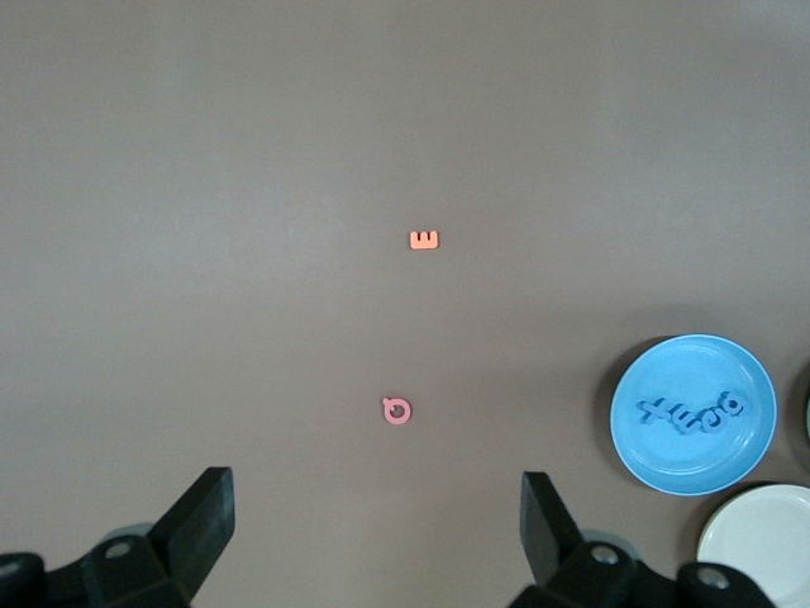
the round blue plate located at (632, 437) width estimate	19.7 centimetres
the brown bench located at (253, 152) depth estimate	58.7 centimetres
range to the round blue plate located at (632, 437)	60.3 centimetres
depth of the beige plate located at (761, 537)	61.1 centimetres
